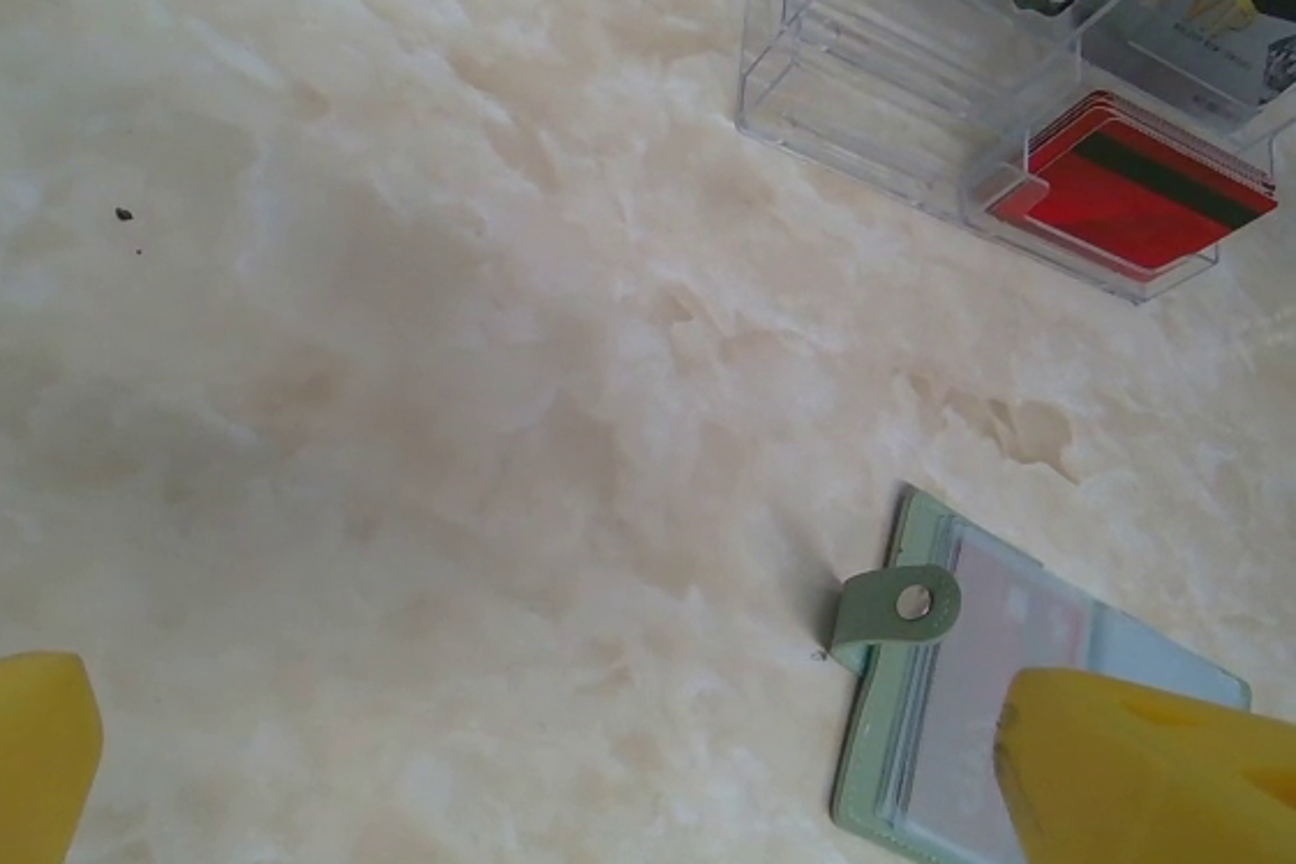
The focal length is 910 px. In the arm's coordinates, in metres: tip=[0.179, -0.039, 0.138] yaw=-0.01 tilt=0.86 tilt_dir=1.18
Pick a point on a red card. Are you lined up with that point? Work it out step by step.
Red card: pixel (1130, 188)
Where the gripper would land, going straight down: (317, 690)
Gap right in the image ≈ 0.263 m
Gap up in the image ≈ 0.171 m
Image right, in the arm's axes = (cos(yaw), sin(yaw)) = (cos(-0.01), sin(-0.01)) = (1.000, -0.010)
Image up, in the arm's axes = (-sin(yaw), cos(yaw)) = (0.010, 1.000)
Move = gap right × image right + gap up × image up = 0.263 × (1.000, -0.010) + 0.171 × (0.010, 1.000) = (0.265, 0.168) m
New position = tip + move = (0.179, -0.039) + (0.265, 0.168) = (0.444, 0.129) m
Length of the move = √(0.265² + 0.168²) = 0.314 m
Lined up (within 0.02 m)? 0.314 ≥ 0.02, so no
